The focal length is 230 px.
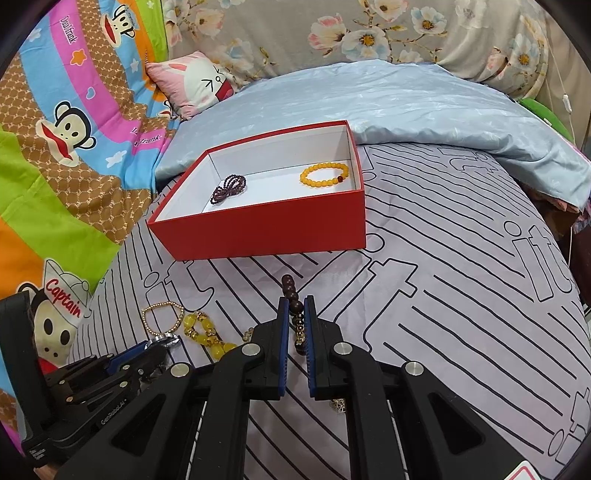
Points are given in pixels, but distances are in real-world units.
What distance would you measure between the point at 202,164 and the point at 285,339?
324mm

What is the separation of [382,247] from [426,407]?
17.4cm

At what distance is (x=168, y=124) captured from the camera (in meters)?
0.65

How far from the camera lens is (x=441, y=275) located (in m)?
0.17

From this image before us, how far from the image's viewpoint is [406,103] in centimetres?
39.7

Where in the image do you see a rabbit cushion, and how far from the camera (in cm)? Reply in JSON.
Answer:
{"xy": [195, 82], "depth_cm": 72.5}

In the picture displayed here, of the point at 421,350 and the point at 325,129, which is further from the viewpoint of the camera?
the point at 325,129

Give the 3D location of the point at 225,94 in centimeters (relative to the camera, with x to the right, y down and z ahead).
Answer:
(-32.4, -67.5, 87.8)

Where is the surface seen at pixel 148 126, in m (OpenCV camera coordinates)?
(-0.488, -0.382, 0.583)

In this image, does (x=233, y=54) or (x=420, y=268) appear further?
(x=233, y=54)

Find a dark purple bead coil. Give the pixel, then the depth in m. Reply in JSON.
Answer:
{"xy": [228, 188], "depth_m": 0.328}

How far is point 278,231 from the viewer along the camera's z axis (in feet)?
0.67

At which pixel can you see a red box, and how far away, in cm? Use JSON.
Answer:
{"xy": [266, 225], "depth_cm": 19.9}

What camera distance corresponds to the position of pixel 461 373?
0.11 meters

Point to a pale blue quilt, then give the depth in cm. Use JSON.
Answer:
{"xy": [425, 102], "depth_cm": 39.4}

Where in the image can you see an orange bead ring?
(324, 172)

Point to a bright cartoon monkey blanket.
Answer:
[54,146]

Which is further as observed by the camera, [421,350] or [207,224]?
[207,224]

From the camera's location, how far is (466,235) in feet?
0.61

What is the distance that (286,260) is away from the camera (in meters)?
0.22

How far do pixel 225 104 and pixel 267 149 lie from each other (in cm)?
62.8

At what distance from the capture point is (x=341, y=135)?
301mm

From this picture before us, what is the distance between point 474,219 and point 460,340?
14.0 cm
